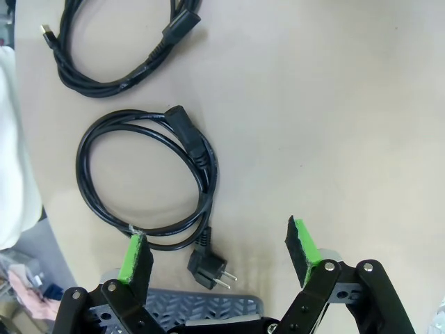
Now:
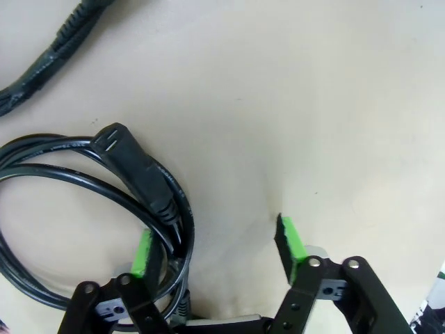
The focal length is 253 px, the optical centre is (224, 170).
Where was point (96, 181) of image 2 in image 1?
[163, 137]
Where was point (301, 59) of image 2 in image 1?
[289, 74]
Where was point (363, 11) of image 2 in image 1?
[337, 38]
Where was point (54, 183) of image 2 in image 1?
[137, 139]
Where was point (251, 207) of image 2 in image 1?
[256, 168]
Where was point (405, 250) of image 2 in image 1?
[400, 242]
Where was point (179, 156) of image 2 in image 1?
[213, 129]
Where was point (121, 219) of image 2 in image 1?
[174, 166]
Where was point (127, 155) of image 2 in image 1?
[181, 120]
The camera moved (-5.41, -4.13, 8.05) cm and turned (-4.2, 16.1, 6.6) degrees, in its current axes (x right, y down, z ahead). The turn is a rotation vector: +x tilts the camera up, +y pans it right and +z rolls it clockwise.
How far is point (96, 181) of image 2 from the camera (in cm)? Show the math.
Match in image 1: (163, 137)
Lens distortion: too large to triangulate
Depth ≈ 11.7 cm
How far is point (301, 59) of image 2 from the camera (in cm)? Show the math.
Match in image 1: (289, 74)
Lens distortion: too large to triangulate
Depth ≈ 12.4 cm
